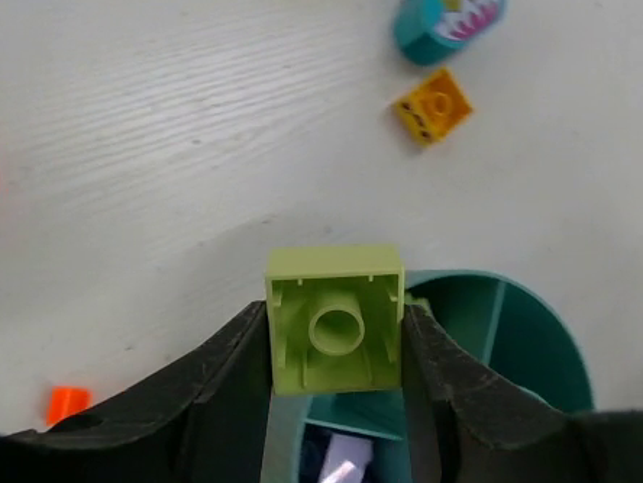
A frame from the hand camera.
(1) What is the distance between the camera and the point at (x=100, y=190), in m? No need to be exact.
Solution: 0.27 meters
(2) What's the camera-distance offset of the point at (x=106, y=54) beyond the lime brick at pixel (x=335, y=319), in m? No need to be exact.
Solution: 0.13 meters
(3) Estimate the distance from the camera to the dish at pixel (x=527, y=335). In m, please. No need to be exact.
Solution: 0.27 meters
